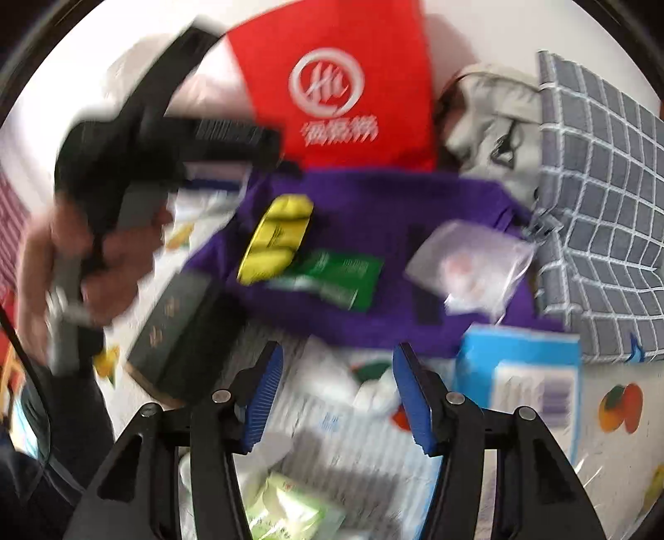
Input: how much deeper in the frame is point 504,127 than point 298,459
Output: Point 504,127 sits 0.044m further back.
Input: Let me check the distance from point 298,459 to point 292,283.
Output: Looks like 0.162m.
Input: Which is nearer in depth, point 291,241 or point 296,295?
Output: Point 296,295 is closer to the camera.
Input: how much farther is point 333,155 compared to point 305,296
Output: Looks like 0.084m.
Input: How far into the scene is point 292,283, counting from the camera?
Output: Estimated at 0.250m.
Input: Point 504,127 to point 305,296, how far?
Output: Around 0.287m.
Input: Report the point-to-point distance between point 296,295 and point 291,241.
Output: 0.064m
